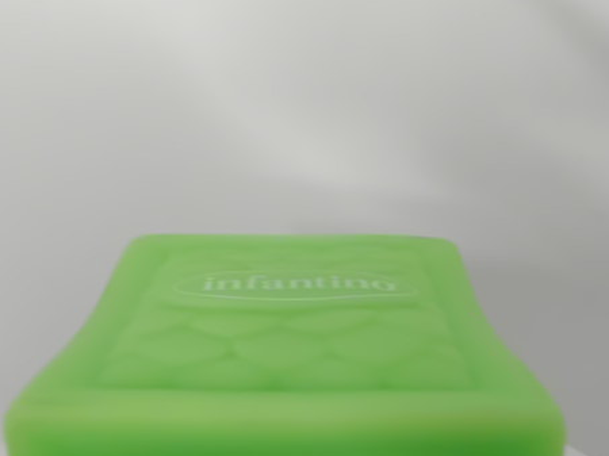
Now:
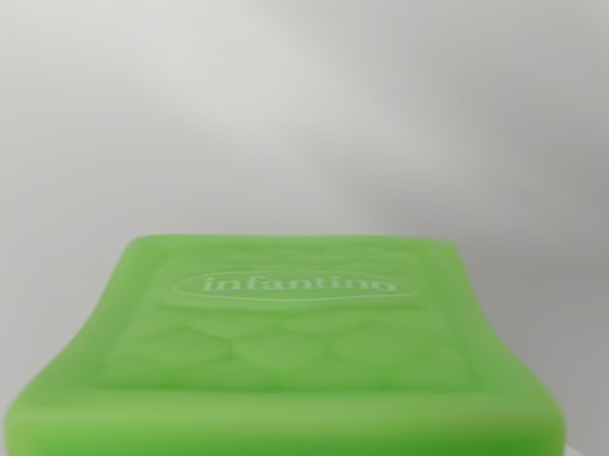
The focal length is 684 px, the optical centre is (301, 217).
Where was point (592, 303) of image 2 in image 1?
out of view
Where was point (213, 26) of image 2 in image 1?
out of view
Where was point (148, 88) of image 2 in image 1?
out of view
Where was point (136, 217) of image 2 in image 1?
out of view
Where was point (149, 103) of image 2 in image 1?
out of view
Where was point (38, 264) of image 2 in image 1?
out of view
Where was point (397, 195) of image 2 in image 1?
out of view
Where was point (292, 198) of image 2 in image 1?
out of view
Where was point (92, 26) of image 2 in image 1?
out of view
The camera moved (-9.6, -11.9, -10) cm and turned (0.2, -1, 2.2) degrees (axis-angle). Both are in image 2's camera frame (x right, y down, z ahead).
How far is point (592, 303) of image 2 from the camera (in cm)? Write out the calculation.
Same point in image 1: out of view, so can't triangulate
Depth ≈ 24.1 cm
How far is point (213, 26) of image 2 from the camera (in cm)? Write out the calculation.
Same point in image 1: out of view, so can't triangulate
Depth ≈ 21.6 cm
